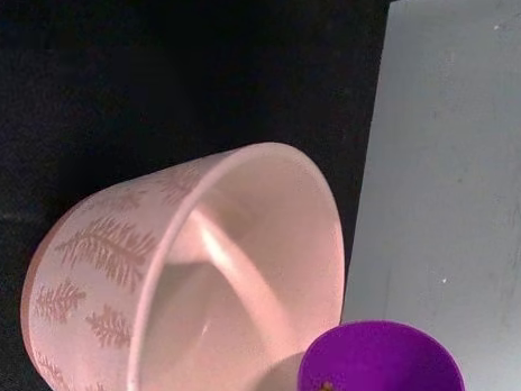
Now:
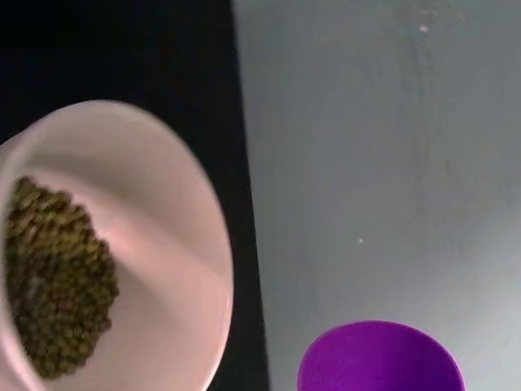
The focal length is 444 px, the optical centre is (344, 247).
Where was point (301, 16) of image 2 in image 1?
[439, 39]
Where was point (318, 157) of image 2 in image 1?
[421, 185]
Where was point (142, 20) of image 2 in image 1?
[302, 33]
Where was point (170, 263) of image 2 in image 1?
[279, 298]
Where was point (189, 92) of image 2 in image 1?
[326, 110]
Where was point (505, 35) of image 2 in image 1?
out of view
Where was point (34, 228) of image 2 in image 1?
hidden
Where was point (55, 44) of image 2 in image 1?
[223, 51]
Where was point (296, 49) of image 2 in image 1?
[426, 72]
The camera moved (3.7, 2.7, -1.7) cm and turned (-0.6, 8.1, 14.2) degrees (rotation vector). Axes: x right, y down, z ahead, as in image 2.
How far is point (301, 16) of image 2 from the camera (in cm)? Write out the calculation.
In image 1: (439, 39)
Lens distortion: small
With the camera's turn undone = (439, 39) rotated by (0.6, -8.1, -14.2) degrees = (322, 27)
Parallax in x = 322 − 301 = 21 px
Pixels from centre = 322 − 344 = -22 px
Depth = (focal length × move right − pixels from centre × move ahead) / parallax = (444 × 3.7 − (-22) × (-1.7)) / 21 = (1642.8 − 37.4) / 21 = 1605.4 / 21 = 76.4 cm
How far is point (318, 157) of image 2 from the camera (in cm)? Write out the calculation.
In image 1: (421, 185)
Lens distortion: small
With the camera's turn undone = (421, 185) rotated by (0.6, -8.1, -14.2) degrees = (340, 172)
Parallax in x = 340 − 318 = 22 px
Pixels from centre = 340 − 344 = -4 px
Depth = (focal length × move right − pixels from centre × move ahead) / parallax = (444 × 3.7 − (-4) × (-1.7)) / 22 = (1642.8 − 6.8) / 22 = 1636 / 22 = 74.4 cm
